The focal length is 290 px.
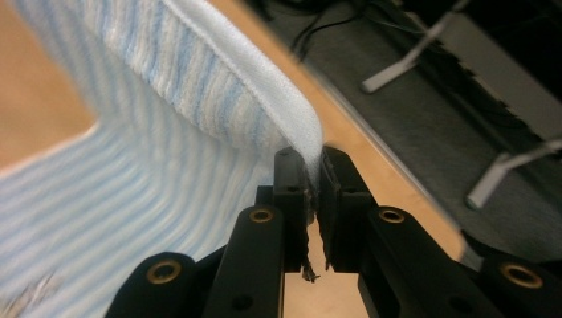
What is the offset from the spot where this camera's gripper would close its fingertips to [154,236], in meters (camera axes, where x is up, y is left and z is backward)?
(-0.082, 0.153, -0.216)

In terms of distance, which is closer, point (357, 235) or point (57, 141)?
point (357, 235)

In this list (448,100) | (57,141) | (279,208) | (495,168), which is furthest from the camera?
(448,100)

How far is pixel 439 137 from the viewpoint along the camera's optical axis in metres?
1.662

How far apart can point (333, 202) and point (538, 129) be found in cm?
183.0

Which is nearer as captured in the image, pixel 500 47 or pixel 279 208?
pixel 279 208

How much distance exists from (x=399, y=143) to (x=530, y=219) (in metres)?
0.810

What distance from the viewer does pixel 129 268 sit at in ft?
1.021

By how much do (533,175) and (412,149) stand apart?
0.824m

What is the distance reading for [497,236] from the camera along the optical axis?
4.585 ft

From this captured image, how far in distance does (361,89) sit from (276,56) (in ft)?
4.065

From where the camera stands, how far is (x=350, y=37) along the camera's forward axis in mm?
1841

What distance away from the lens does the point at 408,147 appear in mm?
1555

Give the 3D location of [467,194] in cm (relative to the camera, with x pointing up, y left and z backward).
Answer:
(-18.7, -98.6, -151.2)

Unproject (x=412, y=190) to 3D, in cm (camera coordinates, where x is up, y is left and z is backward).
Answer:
(-5.4, -22.7, -49.3)

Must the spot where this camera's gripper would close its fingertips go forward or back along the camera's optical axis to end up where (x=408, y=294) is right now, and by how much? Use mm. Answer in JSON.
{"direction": "back", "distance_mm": 62}

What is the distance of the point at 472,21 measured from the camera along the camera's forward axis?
1.424m

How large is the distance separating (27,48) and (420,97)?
6.080 feet

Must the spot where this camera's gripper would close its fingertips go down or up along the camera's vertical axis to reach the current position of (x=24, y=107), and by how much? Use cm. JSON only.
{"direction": "up", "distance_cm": 6.9}

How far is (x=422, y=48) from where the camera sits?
1731 mm

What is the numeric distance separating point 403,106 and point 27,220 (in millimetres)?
1744

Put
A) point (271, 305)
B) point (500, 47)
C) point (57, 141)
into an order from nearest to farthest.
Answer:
1. point (271, 305)
2. point (57, 141)
3. point (500, 47)

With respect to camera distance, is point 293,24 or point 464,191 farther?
point 293,24

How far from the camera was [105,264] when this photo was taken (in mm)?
306

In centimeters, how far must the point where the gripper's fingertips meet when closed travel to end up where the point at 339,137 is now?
39.5

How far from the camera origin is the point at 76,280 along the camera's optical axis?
0.961ft

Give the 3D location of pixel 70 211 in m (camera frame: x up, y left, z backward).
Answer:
(-0.058, 0.232, -0.316)
